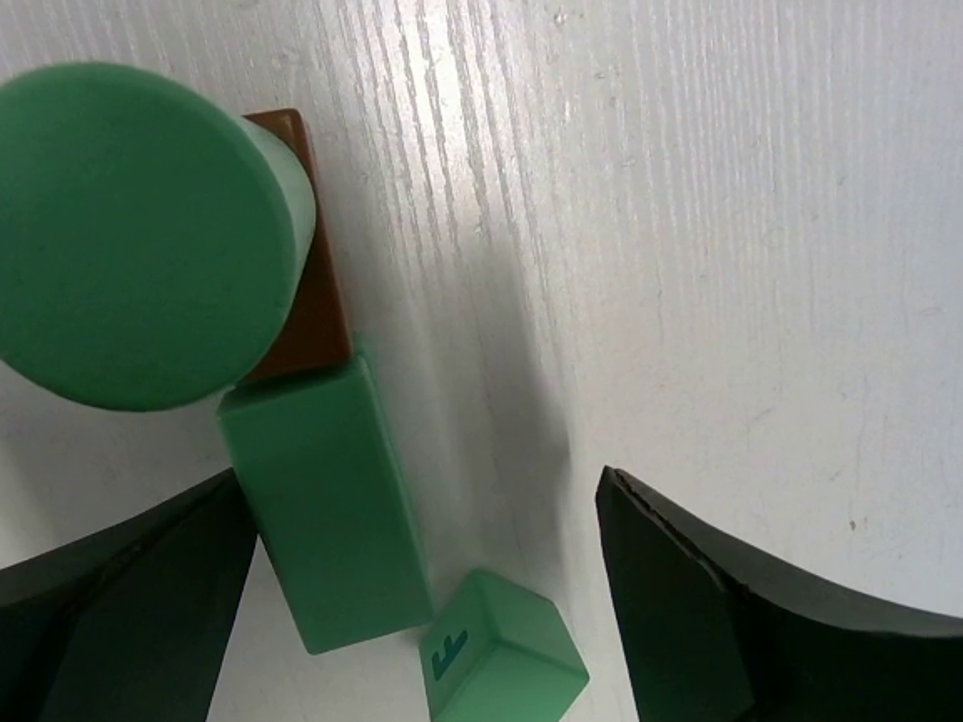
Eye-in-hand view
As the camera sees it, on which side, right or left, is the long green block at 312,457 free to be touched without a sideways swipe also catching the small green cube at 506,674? Left
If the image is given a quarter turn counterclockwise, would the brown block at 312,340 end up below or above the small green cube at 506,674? Below
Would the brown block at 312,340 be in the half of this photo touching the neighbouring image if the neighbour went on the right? No
